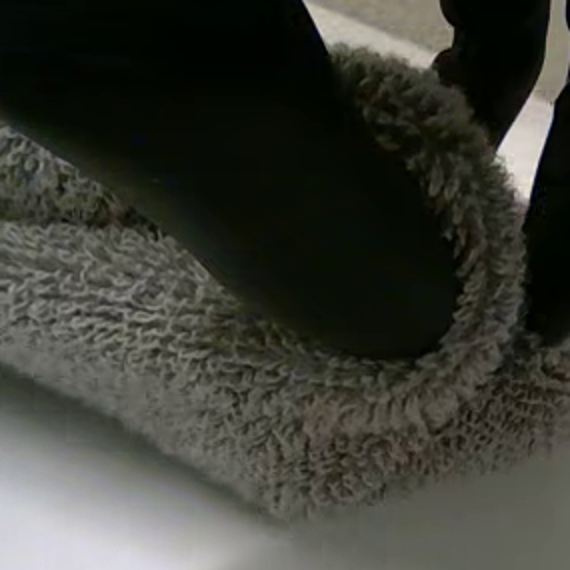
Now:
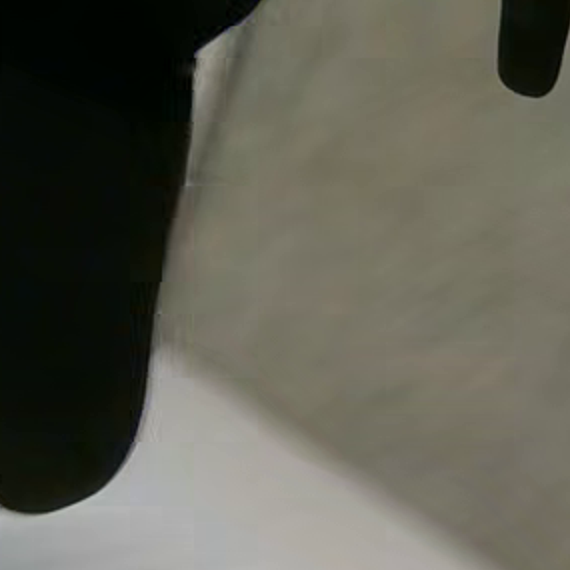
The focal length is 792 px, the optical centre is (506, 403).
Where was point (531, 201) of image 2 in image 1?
out of view
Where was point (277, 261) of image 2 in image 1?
out of view
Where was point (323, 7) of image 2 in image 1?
out of view
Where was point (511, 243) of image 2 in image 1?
out of view
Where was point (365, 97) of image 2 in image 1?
out of view
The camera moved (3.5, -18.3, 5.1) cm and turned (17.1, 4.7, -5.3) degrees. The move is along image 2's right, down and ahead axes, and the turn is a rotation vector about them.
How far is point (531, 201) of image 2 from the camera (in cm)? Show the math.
In image 1: out of view, so can't triangulate
Depth ≈ 69.3 cm
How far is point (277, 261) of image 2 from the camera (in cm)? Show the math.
In image 1: out of view, so can't triangulate
Depth ≈ 82.9 cm
